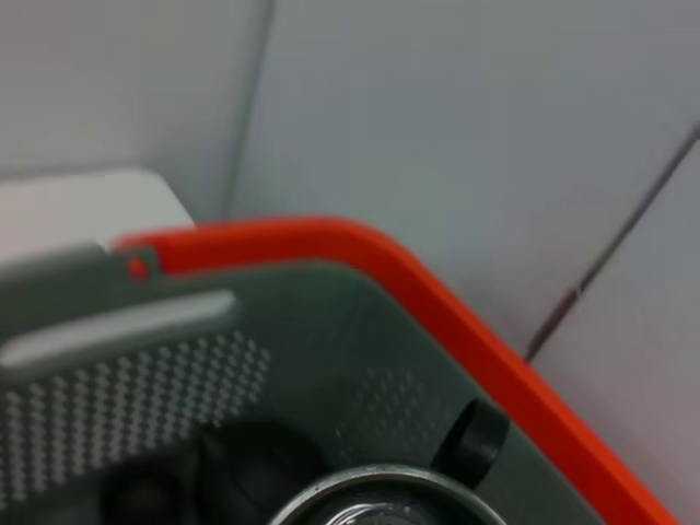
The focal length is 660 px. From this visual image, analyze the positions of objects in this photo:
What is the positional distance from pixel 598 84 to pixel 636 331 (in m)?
0.12

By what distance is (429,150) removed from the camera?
42.3cm

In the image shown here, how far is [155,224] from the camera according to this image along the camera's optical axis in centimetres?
60.3

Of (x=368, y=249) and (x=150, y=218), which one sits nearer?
(x=368, y=249)

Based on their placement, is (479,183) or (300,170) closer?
(479,183)

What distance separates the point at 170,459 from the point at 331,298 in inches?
5.91

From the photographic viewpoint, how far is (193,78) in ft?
2.02

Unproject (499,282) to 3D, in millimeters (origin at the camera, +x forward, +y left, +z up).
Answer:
(383, -83, -11)

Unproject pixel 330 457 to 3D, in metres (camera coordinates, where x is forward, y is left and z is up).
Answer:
(0.428, 0.016, -0.124)

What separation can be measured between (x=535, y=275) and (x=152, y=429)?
23.2 centimetres

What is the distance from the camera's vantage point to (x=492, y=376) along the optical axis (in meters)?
0.31

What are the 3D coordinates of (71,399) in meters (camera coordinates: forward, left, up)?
(0.327, 0.139, -0.066)

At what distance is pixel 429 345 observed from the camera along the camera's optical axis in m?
0.34

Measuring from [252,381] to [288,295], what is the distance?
0.08 m

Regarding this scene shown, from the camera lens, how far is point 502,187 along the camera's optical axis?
1.225 ft

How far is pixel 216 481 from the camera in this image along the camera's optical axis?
38.0cm

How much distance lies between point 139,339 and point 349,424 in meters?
0.14

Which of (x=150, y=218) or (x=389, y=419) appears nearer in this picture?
(x=389, y=419)

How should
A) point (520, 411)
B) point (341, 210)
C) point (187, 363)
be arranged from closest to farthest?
point (520, 411)
point (187, 363)
point (341, 210)

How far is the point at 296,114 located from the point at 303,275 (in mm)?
258

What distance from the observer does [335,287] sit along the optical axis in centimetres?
35.6

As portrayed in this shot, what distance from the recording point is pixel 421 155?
1.412 feet

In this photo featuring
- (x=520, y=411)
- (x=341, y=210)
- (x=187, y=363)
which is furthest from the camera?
(x=341, y=210)
